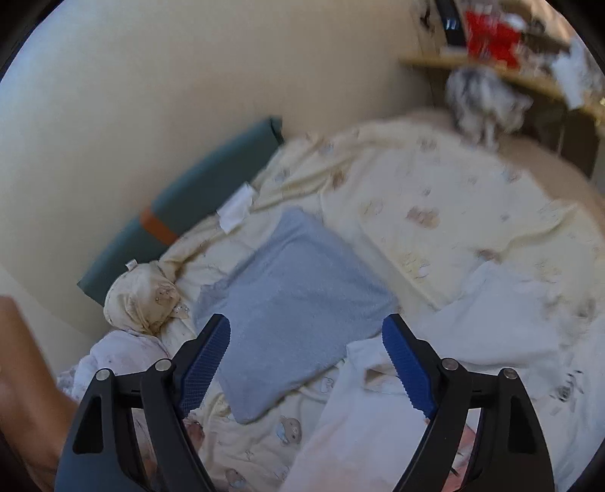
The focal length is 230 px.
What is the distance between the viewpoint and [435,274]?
339 mm

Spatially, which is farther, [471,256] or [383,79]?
[383,79]

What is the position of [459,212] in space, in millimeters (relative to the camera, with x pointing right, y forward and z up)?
(307, 379, 67)

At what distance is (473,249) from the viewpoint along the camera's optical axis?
12.89 inches

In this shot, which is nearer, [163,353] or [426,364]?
[426,364]

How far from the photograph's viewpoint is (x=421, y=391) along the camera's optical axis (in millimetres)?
64

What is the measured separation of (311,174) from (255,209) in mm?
164

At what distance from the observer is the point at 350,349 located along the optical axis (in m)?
0.31

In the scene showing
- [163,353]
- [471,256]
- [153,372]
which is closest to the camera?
[153,372]

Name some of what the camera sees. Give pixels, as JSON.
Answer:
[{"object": "bed", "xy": [436, 196]}, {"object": "teal headboard", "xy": [196, 204]}, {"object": "blue pillow", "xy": [295, 296]}]

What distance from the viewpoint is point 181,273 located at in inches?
21.93

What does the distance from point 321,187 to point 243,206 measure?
0.21 m

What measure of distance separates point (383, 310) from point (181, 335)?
16.89 inches

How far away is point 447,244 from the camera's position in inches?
14.02

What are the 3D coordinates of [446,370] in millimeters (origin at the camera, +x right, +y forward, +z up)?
(52, 63, -45)

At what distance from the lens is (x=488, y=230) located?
1.080 feet

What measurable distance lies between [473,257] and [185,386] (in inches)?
16.65

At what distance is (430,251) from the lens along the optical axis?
364 mm
